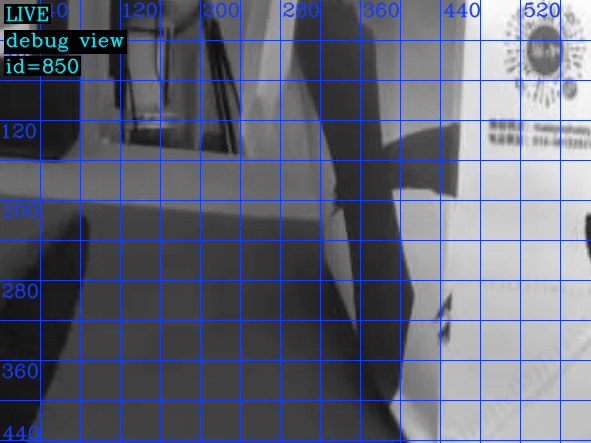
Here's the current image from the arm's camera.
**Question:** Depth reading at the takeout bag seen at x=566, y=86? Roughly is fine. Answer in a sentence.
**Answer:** Along the camera's viewing axis, the takeout bag seen at x=566, y=86 is 33 cm out.

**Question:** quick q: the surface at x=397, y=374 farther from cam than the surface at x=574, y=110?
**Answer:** Yes

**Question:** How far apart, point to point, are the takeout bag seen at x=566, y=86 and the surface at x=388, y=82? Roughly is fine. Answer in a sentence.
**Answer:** The takeout bag seen at x=566, y=86 and the surface at x=388, y=82 sit about 9 cm from each other.

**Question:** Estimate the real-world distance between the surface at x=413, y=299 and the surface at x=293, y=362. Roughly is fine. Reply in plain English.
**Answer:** Straight-line distance, the surface at x=413, y=299 to the surface at x=293, y=362: 13 cm.

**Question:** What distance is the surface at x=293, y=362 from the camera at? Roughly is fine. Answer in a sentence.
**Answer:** In this image, the depth of the surface at x=293, y=362 is roughly 46 cm.

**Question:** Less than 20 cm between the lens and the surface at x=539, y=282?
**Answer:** No

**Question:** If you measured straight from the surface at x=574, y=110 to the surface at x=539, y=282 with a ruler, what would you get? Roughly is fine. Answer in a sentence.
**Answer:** The surface at x=574, y=110 and the surface at x=539, y=282 are 7 cm apart.

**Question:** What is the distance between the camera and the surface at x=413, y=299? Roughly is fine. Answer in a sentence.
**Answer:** Looking through the camera, the surface at x=413, y=299 is about 36 cm away.

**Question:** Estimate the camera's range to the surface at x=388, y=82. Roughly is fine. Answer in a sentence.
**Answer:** The depth of the surface at x=388, y=82 is 35 cm.

